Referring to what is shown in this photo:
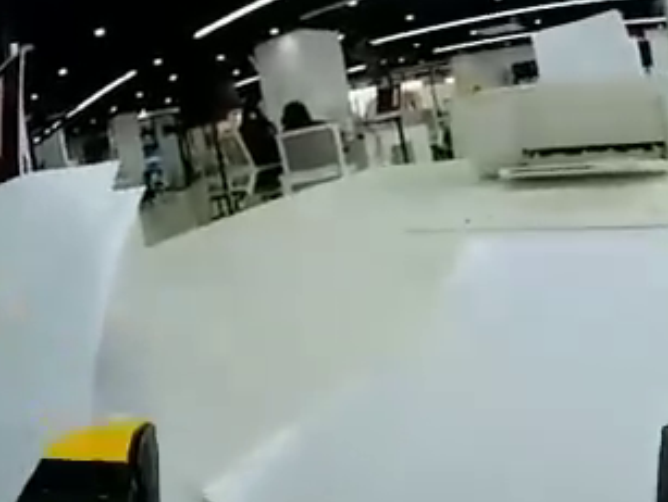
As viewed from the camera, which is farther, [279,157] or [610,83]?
[279,157]

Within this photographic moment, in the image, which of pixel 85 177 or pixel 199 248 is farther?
pixel 199 248

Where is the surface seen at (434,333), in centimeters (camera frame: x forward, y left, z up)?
(26.5, -5.8, -5.0)

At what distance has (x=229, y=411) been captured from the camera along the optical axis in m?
0.228

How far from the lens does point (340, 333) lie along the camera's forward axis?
0.295 m

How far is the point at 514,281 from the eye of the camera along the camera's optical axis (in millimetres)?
309

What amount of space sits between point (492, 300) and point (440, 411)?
11.8 centimetres

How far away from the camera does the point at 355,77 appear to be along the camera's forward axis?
5.157m

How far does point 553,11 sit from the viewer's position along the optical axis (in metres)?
4.589

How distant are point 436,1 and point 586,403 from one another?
5.599 meters

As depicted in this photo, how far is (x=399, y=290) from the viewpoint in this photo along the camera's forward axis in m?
0.343

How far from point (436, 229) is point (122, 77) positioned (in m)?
5.504

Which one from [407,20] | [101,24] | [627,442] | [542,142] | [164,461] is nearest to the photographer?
[627,442]

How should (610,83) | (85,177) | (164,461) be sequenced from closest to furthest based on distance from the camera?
1. (164,461)
2. (85,177)
3. (610,83)

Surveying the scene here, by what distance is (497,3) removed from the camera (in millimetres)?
4589

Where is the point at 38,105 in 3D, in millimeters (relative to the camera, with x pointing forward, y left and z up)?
(4948, 4003, 1802)

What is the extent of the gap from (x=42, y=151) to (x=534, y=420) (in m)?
4.241

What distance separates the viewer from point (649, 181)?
0.495 m

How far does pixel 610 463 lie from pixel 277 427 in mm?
146

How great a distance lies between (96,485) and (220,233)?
660 millimetres

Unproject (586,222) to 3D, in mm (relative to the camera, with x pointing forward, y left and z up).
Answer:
(394, -241, 25)

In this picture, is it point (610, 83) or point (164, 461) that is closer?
point (164, 461)

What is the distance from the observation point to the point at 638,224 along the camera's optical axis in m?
0.352
